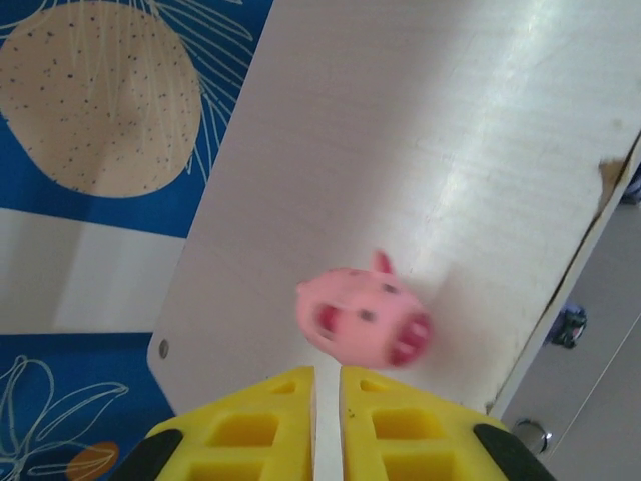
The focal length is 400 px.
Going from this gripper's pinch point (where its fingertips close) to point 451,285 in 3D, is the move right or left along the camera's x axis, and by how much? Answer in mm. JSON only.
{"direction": "right", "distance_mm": 42}

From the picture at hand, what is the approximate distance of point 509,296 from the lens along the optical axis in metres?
0.118

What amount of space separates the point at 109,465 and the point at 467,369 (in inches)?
22.29

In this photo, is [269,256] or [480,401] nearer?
[480,401]

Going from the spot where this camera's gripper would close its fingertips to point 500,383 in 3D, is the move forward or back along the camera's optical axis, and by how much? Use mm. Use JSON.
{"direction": "forward", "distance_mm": 22}

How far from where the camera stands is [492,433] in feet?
0.200

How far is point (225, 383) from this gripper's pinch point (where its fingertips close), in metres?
0.126

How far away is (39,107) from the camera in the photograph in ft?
1.055

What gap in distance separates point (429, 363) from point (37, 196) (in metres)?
0.366

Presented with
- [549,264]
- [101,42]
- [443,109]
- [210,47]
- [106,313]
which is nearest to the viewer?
[549,264]

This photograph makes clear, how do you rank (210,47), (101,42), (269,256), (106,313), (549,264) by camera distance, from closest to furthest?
1. (549,264)
2. (269,256)
3. (101,42)
4. (210,47)
5. (106,313)

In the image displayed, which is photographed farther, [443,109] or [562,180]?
[443,109]

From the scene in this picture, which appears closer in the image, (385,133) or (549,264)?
(549,264)

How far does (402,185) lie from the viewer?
0.149 metres

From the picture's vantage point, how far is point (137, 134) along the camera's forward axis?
37.8cm

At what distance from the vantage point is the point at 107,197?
0.383 metres

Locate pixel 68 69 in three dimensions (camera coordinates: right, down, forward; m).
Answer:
(-0.210, -0.141, 0.324)

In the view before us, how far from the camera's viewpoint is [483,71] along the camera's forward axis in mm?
134

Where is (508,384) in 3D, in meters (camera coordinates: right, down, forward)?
(0.056, 0.043, 0.116)

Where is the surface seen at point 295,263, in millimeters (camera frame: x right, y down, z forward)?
(-11, 11, 181)

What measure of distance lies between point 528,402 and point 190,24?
47.1cm

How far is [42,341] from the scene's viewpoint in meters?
0.395

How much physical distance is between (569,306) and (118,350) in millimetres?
461

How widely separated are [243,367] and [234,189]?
9.7 centimetres

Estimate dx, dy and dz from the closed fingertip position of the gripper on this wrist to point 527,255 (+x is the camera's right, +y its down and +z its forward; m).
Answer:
(0.060, -0.030, 0.023)

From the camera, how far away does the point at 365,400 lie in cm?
7.3
